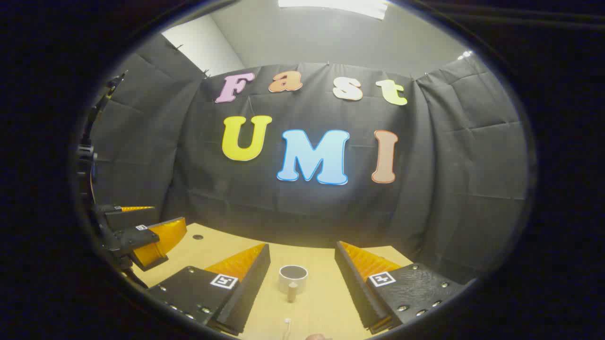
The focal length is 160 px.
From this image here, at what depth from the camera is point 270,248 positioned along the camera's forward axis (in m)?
0.60

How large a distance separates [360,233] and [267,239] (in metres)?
0.48

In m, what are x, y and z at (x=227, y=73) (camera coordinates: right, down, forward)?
(-0.644, -0.968, 0.885)

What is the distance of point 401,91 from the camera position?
78.1 cm

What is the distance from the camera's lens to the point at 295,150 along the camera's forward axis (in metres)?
0.76

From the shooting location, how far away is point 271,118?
0.81 meters

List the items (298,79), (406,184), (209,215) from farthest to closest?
(298,79)
(209,215)
(406,184)

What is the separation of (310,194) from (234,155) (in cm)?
48.4

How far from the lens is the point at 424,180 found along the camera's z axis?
26.52 inches

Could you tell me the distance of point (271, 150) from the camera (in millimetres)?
781

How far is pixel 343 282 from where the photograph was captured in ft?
1.25

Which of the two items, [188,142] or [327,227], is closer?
[327,227]

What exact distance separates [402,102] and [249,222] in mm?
1292

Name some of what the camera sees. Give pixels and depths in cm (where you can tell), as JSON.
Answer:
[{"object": "cup", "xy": [292, 278]}, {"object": "booth wall", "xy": [302, 208], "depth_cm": 72.5}]

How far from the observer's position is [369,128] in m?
0.75

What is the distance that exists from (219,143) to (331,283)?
3.169 ft

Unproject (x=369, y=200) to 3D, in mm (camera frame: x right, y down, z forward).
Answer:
(333, 152, 700)

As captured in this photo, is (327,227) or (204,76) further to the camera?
(204,76)
